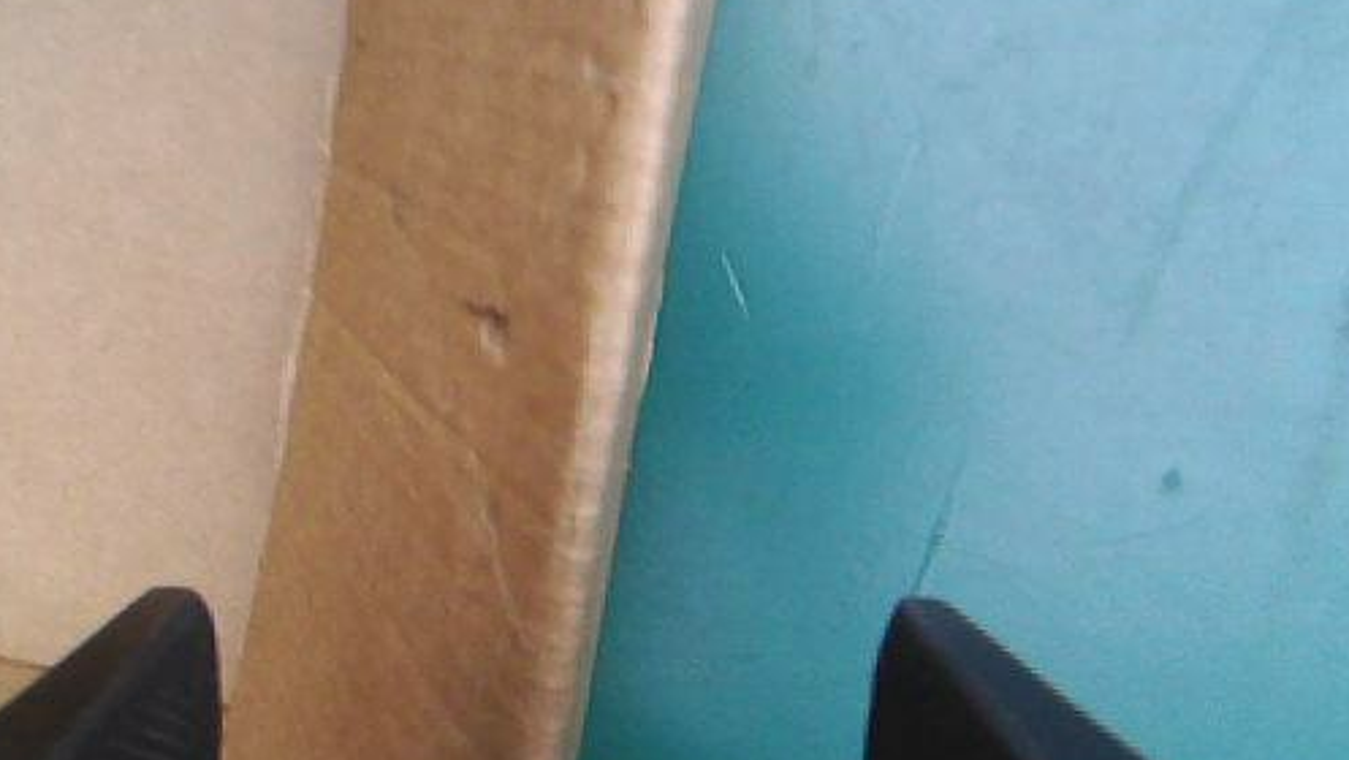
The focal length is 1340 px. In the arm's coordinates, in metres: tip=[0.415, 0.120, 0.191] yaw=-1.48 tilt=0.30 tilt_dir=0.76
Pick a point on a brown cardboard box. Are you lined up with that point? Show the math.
Brown cardboard box: pixel (9, 44)
Spot straight below the gripper: (546, 681)
Offset right in the image ≈ -0.112 m
Offset up in the image ≈ 0.065 m
Image right, in the arm's axes = (cos(yaw), sin(yaw)) = (cos(-1.48), sin(-1.48)) = (0.091, -0.996)
Image up, in the arm's axes = (-sin(yaw), cos(yaw)) = (0.996, 0.091)
Move = offset right × image right + offset up × image up = -0.112 × (0.091, -0.996) + 0.065 × (0.996, 0.091) = (0.055, 0.117) m
Target = tip + move = (0.415, 0.120) + (0.055, 0.117) = (0.470, 0.237) m
Distance to move = √(0.055² + 0.117²) = 0.129 m
Lined up (within 0.02 m)? 0.129 ≥ 0.02, so no
